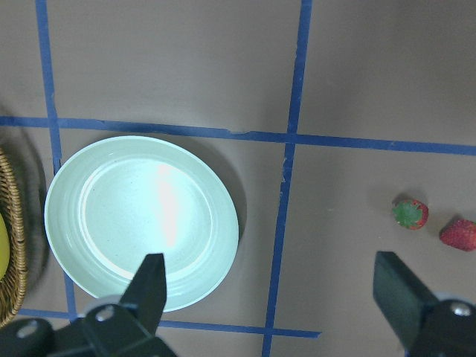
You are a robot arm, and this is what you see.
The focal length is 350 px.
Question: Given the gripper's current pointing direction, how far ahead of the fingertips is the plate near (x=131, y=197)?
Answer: 19.9 centimeters.

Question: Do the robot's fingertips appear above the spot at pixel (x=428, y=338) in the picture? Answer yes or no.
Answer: Yes.

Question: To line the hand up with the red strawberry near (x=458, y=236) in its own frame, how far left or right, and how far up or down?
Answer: 20.0 centimeters to the right and 5.8 centimeters down.

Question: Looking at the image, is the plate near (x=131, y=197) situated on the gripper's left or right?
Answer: Left.

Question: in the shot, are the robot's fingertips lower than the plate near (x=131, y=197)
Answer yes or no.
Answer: Yes.

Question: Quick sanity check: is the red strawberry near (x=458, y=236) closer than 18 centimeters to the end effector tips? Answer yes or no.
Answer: No.

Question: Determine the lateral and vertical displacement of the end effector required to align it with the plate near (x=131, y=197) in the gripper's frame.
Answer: 13.3 centimeters to the left and 2.4 centimeters down.

